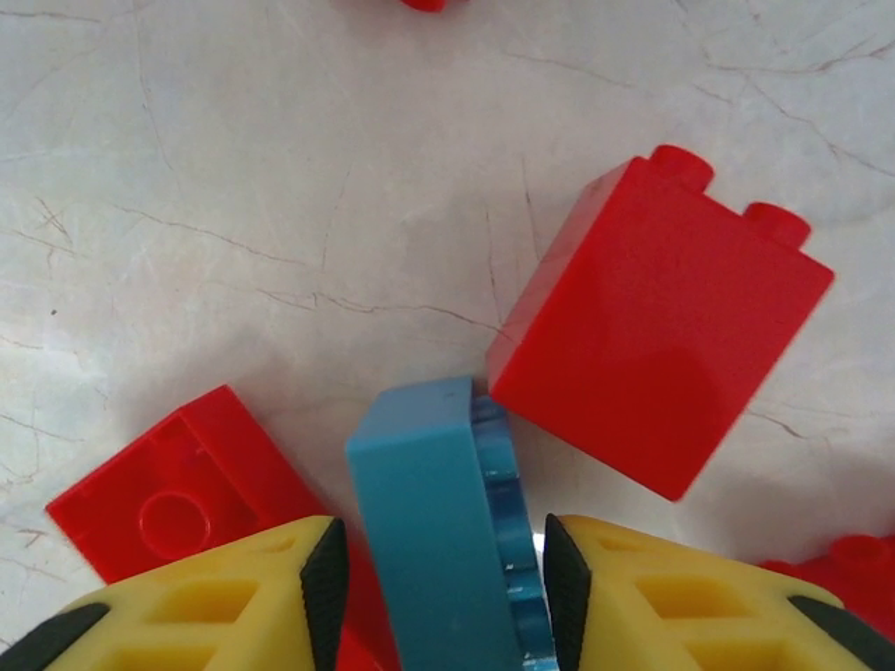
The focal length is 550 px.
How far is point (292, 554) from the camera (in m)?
0.074
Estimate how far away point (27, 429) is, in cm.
11.7
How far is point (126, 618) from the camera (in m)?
0.059
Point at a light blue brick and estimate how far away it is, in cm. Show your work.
Location: (434, 533)
Edge pixels: (371, 551), (528, 518)
Apparent size = √((528 − 371)² + (551 − 518)²) = 160 px
Physical size ≈ 2.4 cm
Depth = focal length × physical size ÷ apparent size = 550 × 2.4 ÷ 160 = 8.2 cm
